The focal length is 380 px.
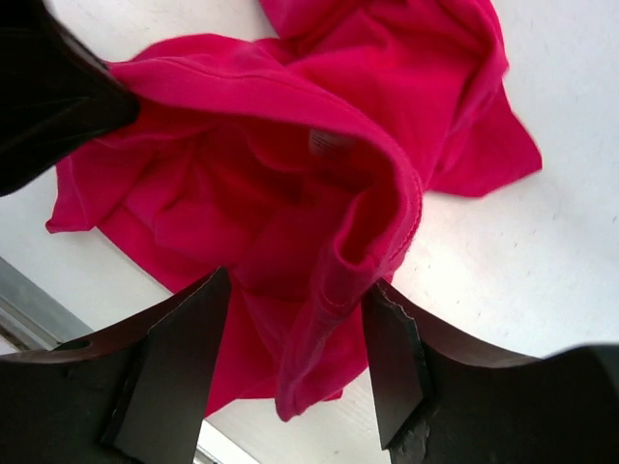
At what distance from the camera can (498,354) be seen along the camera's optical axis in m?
0.071

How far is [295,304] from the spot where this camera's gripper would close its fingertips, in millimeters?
66

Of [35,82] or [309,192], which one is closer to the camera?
[35,82]

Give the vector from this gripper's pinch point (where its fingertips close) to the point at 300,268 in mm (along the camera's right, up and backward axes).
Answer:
(1, 0, -53)

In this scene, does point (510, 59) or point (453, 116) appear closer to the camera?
point (453, 116)

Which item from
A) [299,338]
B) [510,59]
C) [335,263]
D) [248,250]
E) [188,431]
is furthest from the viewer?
[510,59]

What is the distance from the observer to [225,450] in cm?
27.7

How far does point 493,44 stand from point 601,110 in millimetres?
198

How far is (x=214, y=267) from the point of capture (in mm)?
232

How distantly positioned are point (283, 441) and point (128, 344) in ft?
0.800

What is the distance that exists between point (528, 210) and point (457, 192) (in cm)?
6.3

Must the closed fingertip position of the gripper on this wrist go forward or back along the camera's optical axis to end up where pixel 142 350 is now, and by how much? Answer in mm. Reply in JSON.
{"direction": "back", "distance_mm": 74}

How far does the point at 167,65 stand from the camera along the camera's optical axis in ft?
0.529

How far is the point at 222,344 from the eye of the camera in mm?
250

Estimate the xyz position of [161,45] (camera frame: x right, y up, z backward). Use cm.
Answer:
(-7.7, 9.9, -19.4)

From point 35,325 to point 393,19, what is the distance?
0.305m

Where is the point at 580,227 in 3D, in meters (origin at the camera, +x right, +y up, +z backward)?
(0.216, 0.008, -0.298)

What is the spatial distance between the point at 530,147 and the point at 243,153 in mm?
209

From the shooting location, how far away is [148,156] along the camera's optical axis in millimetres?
226

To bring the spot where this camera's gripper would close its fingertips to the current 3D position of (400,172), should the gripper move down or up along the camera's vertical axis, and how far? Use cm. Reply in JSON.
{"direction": "up", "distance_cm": 4.0}

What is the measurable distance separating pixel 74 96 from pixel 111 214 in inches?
5.27

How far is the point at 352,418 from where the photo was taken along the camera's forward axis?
0.931ft

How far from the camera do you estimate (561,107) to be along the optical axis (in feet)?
0.978

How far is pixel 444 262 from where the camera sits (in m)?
0.290

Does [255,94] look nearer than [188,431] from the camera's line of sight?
No

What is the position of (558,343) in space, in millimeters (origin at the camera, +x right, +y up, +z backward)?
(196, -84, -296)

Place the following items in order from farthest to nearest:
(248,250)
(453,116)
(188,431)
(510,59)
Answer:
(510,59), (248,250), (453,116), (188,431)
